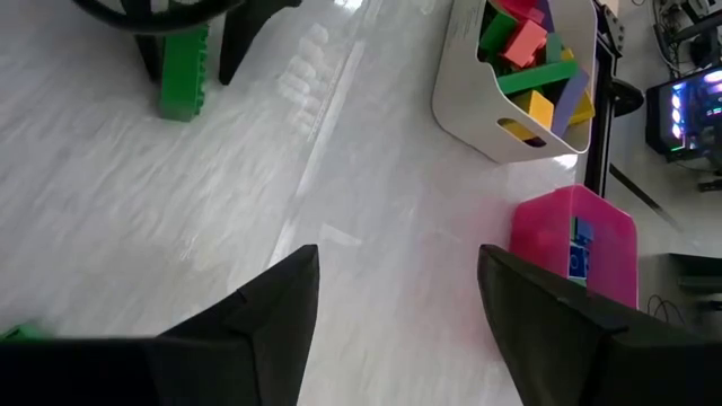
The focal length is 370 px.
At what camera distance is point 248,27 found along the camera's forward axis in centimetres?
22.8

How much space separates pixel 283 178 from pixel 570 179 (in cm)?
38.5

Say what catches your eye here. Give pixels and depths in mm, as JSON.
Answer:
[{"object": "green block", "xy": [181, 73], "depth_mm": 218}]

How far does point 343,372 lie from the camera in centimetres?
27.3

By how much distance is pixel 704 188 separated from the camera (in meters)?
2.956

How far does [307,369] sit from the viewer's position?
25.9 cm

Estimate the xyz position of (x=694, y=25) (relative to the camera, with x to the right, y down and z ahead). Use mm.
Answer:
(2698, -1422, 2922)

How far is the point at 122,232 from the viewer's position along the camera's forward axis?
8.45 inches

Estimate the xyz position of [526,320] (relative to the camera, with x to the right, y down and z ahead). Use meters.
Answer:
(0.037, 0.026, 0.080)

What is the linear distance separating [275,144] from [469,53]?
7.48 inches

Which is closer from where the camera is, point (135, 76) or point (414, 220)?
point (135, 76)

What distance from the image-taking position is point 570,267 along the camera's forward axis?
35.0cm

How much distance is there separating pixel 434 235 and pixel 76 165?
27.2cm

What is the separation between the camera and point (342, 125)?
30.4 cm

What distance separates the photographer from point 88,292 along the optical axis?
20.2cm

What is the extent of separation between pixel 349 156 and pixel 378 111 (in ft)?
0.182

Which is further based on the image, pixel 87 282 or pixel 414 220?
pixel 414 220

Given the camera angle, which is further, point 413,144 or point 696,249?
point 696,249
